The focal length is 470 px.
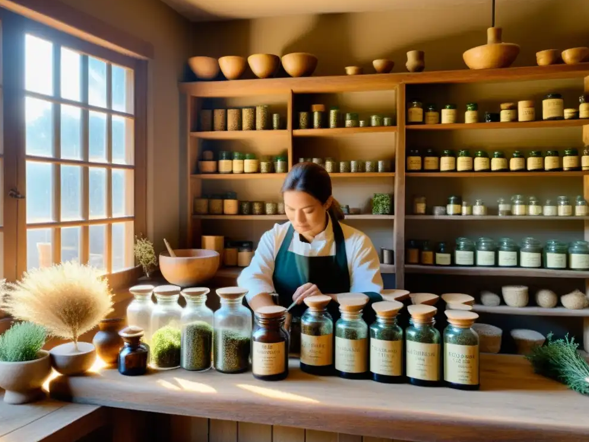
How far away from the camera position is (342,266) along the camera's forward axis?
5.56ft

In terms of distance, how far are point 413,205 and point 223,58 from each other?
1.52 meters

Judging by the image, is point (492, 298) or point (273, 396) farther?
point (492, 298)

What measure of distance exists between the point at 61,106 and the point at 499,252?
248cm

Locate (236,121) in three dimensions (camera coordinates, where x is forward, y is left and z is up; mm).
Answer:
(3011, 370, 636)

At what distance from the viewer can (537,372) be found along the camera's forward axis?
1.24 metres

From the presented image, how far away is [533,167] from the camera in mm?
2739

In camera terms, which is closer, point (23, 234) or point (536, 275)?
point (23, 234)

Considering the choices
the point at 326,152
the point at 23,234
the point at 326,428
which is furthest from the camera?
the point at 326,152

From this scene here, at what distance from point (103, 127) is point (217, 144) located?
0.99m

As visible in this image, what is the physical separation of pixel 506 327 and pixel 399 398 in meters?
2.28

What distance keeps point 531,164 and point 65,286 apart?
2.54m

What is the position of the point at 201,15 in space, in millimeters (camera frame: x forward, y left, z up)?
(3137, 623, 1376)

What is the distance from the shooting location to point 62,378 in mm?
1220

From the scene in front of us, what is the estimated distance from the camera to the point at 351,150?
315 cm

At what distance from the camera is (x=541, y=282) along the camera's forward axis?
297 cm

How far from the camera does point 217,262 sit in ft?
8.37

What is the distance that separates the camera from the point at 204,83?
2975mm

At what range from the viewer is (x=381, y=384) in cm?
114

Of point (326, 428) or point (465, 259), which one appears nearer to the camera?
point (326, 428)

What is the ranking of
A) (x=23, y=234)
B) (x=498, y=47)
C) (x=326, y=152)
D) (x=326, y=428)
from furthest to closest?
(x=326, y=152)
(x=498, y=47)
(x=23, y=234)
(x=326, y=428)

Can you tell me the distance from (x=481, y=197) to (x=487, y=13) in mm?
1161

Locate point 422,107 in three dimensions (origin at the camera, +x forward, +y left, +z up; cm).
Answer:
(286, -78, 69)
